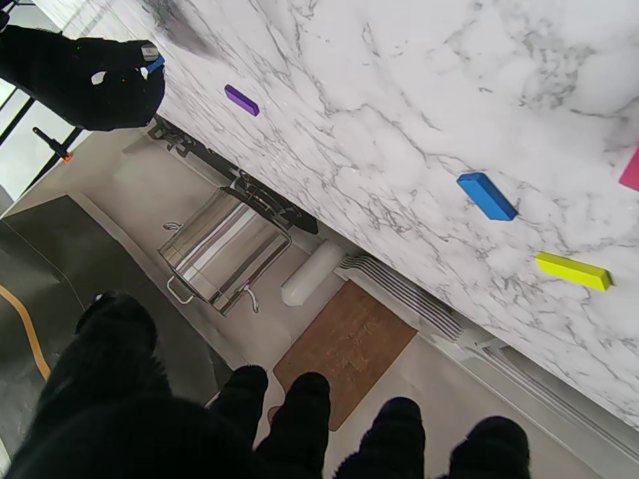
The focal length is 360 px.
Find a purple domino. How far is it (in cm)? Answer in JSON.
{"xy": [233, 94], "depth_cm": 41.5}
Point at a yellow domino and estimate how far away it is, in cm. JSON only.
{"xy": [565, 268], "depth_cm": 25.6}
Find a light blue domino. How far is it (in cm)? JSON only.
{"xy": [473, 181], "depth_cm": 24.3}
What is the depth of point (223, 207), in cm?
91.9
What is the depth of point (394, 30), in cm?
18.5
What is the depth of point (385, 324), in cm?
68.1
